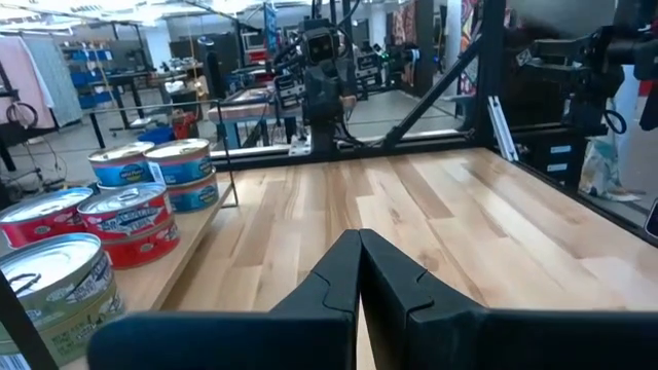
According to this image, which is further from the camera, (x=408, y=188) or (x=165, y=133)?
(x=165, y=133)

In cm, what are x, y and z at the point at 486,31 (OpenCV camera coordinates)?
(32.2, -32.4, 68.3)

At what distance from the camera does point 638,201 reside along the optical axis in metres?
2.45

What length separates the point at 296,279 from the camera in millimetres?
378

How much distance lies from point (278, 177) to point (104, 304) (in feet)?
1.51

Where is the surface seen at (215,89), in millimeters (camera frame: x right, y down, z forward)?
(-1006, -855, 2886)

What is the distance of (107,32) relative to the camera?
4.44 m

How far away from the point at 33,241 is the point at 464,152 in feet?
2.38

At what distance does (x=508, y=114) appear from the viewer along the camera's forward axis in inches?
30.52

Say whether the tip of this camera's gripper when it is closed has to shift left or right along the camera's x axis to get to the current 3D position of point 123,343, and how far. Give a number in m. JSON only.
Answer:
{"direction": "left", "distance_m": 0.032}

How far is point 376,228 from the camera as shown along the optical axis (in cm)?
46.5

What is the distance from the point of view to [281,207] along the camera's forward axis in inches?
22.00

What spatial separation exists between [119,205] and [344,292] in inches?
13.47

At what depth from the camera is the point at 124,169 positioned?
44.8cm

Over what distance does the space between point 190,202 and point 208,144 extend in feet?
0.28

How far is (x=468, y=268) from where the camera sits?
14.40 inches

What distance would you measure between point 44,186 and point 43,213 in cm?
399.6

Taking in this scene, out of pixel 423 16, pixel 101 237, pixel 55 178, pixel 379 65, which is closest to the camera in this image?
pixel 101 237

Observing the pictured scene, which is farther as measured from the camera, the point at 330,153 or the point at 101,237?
the point at 330,153

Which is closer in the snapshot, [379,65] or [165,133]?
[379,65]

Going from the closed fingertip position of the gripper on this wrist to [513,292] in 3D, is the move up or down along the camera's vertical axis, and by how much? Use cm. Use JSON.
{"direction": "down", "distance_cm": 8.4}

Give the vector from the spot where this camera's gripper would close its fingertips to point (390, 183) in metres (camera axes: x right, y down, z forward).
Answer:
(0.098, -0.028, 0.503)

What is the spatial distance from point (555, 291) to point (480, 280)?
6.8 centimetres

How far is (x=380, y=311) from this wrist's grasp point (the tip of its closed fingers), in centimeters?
3.3

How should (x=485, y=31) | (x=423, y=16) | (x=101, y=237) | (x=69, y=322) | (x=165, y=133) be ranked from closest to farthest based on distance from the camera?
(x=69, y=322) < (x=101, y=237) < (x=485, y=31) < (x=423, y=16) < (x=165, y=133)

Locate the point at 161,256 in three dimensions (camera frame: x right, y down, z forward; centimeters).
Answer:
(-18.3, 7.4, 35.8)

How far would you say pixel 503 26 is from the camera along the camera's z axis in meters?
0.68
